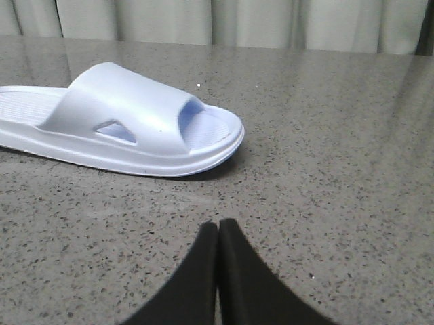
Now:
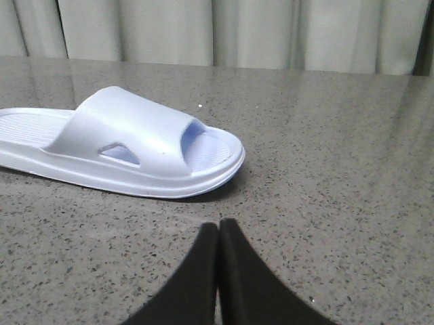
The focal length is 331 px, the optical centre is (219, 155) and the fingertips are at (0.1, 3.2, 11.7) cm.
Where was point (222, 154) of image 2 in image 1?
[221, 132]
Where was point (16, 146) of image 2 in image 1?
[10, 124]
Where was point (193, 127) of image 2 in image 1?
[191, 105]
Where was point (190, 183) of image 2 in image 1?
[188, 161]
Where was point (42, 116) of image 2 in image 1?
[36, 95]
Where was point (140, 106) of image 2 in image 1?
[136, 83]
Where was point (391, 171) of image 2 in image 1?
[393, 150]
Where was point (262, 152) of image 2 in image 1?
[262, 131]
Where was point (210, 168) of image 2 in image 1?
[209, 146]
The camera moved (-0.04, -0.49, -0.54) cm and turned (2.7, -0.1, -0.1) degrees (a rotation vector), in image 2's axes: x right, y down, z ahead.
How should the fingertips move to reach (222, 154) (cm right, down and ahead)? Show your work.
Same point in image 1: (221, 132)
Lens distortion: small
Corrected for the turn = (221, 132) rotated by (-2.7, 0.1, 0.1) degrees = (222, 148)
Parallax in y = 148 − 154 = -6 px, too small to triangulate
Estimated depth ≈ 26.3 cm
Right of the camera = (x − centre x) × depth / focal length = (222 − 219) × 26.3 / 331 = 0.2 cm
Down from the camera = (y − centre y) × depth / focal length = (154 − 155) × 26.3 / 331 = -0.1 cm
From the fingertips = (right, down, depth) − fingertips = (0.2, -0.1, 26.3) − (0.1, 3.2, 11.7) = (0.1, -3.3, 14.6) cm
Between the fingers? no
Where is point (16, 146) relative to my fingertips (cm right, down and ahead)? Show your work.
Same point in image 1: (10, 124)
Lens distortion: small
Corrected for the turn = (10, 124) rotated by (-2.7, 0.1, 0.1) degrees = (12, 139)
Parallax in y = 139 − 146 = -7 px, too small to triangulate
Estimated depth ≈ 26.2 cm
Right of the camera ≈ -15.9 cm
Down from the camera ≈ -0.7 cm
From the fingertips = (right, down, depth) − fingertips = (-15.9, -0.7, 26.2) − (0.1, 3.2, 11.7) = (-16.0, -3.9, 14.5) cm
Between the fingers? no
